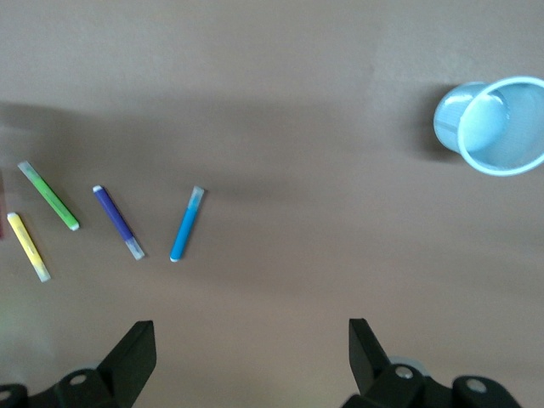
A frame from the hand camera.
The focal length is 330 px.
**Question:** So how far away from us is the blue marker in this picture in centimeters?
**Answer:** About 49.9 cm.

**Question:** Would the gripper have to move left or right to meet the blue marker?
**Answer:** Left.

